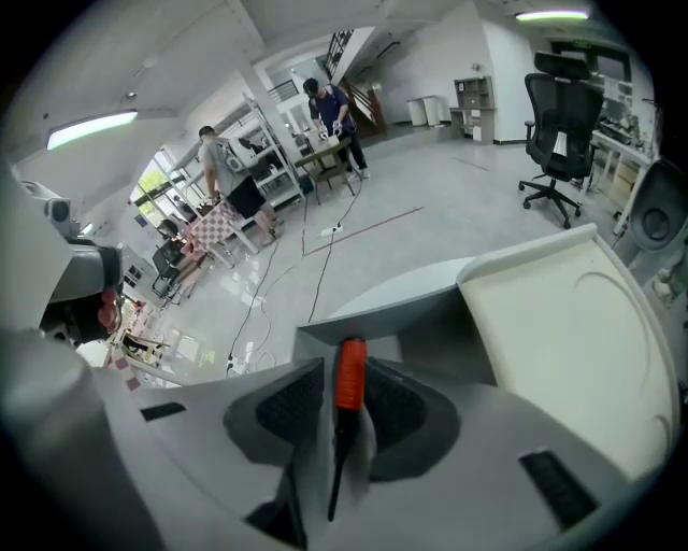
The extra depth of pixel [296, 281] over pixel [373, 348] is 1.17 m.
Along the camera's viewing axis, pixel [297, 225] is 1.96 m out.
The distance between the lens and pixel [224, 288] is 1.81 m.
